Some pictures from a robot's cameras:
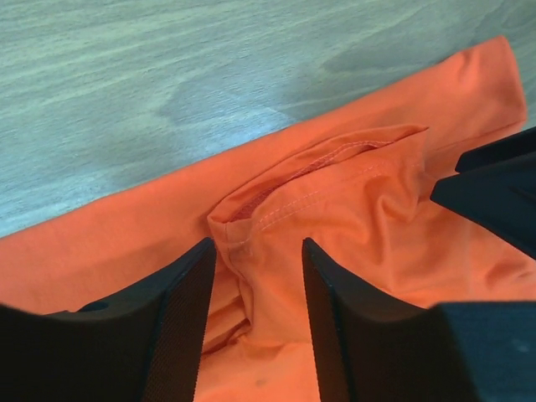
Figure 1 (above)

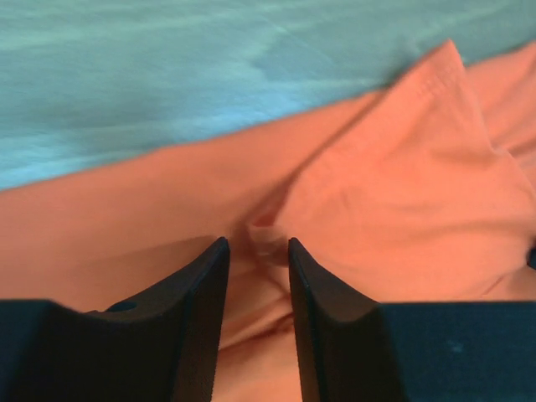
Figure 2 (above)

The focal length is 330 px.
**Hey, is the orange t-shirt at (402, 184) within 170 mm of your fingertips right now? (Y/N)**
Y

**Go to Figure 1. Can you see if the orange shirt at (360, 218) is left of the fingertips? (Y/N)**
N

